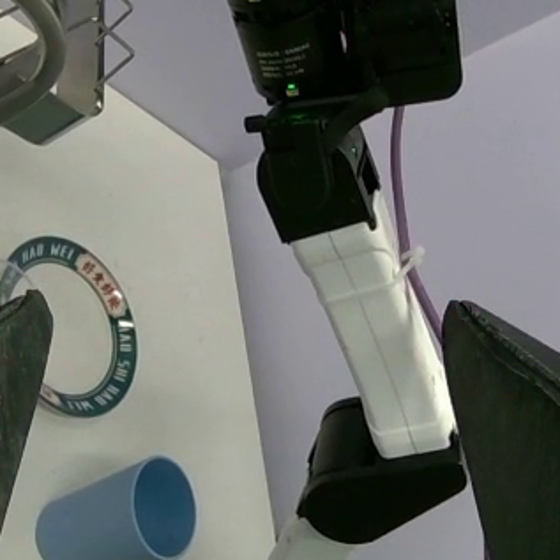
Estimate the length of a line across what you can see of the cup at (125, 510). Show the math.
True size ≈ 14.3 cm
Edge pixels: (39, 517), (195, 506)
Size in pixels = √((195 - 39)² + (517 - 506)²) = 156 px
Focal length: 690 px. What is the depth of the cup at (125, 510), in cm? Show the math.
Depth = focal length × true size / size in pixels = 690 × 14.3 / 156 = 63.2 cm
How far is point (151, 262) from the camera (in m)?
0.945
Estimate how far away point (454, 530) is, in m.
0.884
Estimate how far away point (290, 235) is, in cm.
41.3
